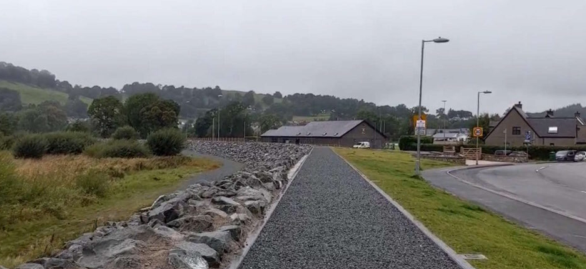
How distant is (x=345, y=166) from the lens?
98.6ft

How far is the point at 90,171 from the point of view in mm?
28627

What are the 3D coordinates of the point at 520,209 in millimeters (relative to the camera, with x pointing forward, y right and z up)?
(17634, 7252, -2384)

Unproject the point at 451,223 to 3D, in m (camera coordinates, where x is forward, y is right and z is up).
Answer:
(11.81, 3.38, -1.90)

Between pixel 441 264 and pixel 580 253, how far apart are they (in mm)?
4512

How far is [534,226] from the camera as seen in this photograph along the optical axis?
554 inches

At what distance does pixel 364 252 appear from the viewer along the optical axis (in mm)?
8015

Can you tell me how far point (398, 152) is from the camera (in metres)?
67.0

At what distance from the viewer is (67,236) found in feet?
49.8

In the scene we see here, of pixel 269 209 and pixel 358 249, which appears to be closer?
pixel 358 249

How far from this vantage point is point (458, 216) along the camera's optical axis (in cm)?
1349

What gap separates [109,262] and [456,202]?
13369mm

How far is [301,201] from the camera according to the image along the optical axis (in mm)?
13914

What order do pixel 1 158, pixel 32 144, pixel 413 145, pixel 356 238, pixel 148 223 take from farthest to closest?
pixel 413 145 → pixel 32 144 → pixel 1 158 → pixel 148 223 → pixel 356 238

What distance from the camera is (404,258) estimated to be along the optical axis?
7.65 metres

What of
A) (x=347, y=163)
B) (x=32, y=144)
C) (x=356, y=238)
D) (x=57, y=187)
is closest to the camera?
(x=356, y=238)

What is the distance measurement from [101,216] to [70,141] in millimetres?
39163

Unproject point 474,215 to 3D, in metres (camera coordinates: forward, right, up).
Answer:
(14.47, 4.75, -2.12)

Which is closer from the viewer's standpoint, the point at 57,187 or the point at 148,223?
the point at 148,223

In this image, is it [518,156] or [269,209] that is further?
[518,156]

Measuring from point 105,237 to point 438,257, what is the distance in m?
4.98

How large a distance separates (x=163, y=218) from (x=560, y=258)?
745 cm

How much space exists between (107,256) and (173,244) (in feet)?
3.41
